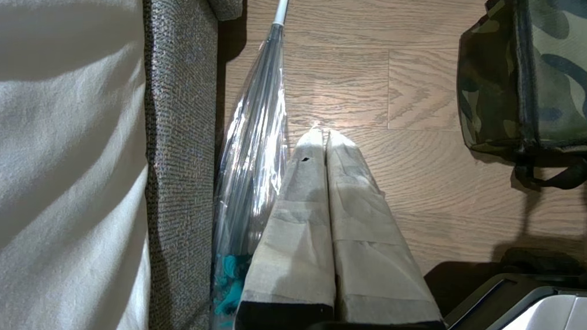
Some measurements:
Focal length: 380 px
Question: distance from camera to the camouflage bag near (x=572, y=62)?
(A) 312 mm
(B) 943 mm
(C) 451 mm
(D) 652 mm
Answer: (C) 451 mm

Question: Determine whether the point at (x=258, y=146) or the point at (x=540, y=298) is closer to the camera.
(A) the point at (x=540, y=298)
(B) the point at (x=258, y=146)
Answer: (A) the point at (x=540, y=298)

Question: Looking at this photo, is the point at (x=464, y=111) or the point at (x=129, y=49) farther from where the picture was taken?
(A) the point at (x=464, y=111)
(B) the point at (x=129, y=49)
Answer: (A) the point at (x=464, y=111)

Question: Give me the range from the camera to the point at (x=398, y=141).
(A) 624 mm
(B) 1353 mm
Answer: (A) 624 mm

